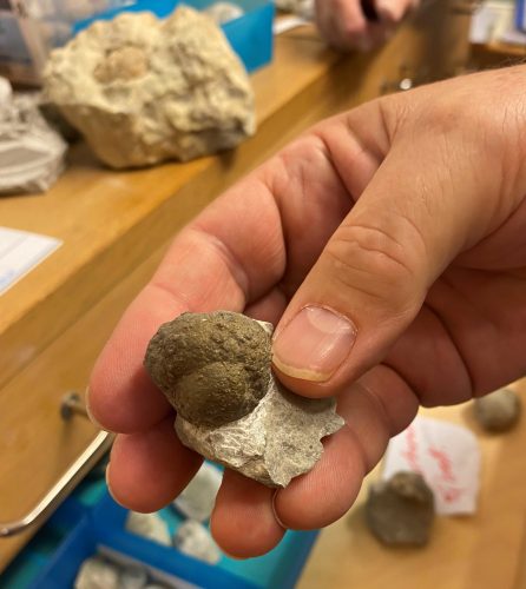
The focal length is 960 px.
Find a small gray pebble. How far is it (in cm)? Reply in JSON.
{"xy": [401, 510], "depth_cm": 40.9}
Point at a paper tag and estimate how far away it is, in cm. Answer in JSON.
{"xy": [439, 462], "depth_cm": 44.6}
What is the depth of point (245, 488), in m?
0.313
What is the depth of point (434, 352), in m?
0.364
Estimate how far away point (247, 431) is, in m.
0.306
